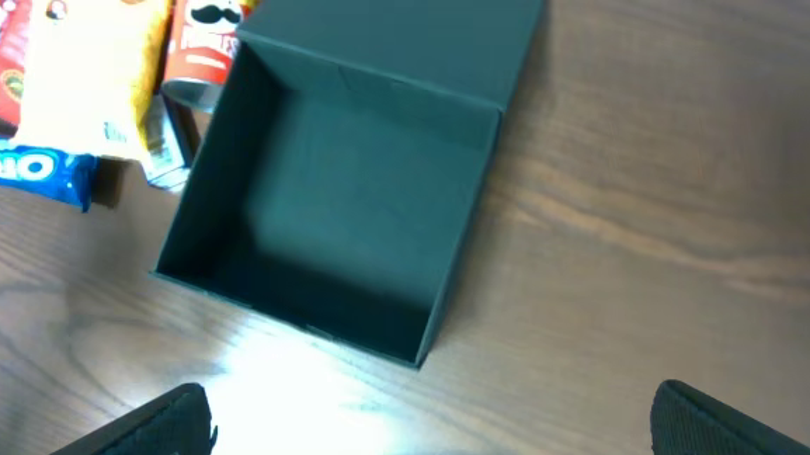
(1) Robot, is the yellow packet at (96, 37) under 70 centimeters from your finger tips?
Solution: Yes.
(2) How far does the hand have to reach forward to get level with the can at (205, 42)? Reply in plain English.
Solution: Along the gripper's pointing direction, the can at (205, 42) lies ahead of the fingertips by 29.9 centimeters.
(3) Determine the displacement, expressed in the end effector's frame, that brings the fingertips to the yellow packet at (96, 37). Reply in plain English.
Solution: In the gripper's frame, the offset from the fingertips to the yellow packet at (96, 37) is 25.9 centimeters to the left, 7.7 centimeters up and 31.8 centimeters forward.
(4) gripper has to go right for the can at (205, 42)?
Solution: No.
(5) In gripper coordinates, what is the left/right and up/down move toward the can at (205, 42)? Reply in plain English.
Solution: The in-plane displacement from the gripper axis to the can at (205, 42) amounts to 16.5 centimeters to the left and 7.2 centimeters up.
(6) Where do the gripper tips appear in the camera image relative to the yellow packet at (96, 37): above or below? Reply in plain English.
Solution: In the camera image, the gripper tips are below the yellow packet at (96, 37).
